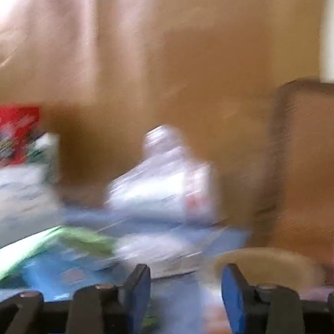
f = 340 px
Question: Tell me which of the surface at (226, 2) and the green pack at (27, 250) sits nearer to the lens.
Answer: The green pack at (27, 250).

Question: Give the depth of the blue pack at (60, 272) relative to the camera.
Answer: 28.0 centimetres.

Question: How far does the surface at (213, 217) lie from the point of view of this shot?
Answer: 47.9 centimetres.

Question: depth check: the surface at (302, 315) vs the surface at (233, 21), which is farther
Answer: The surface at (233, 21).

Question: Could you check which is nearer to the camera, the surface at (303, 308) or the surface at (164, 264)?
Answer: The surface at (303, 308).

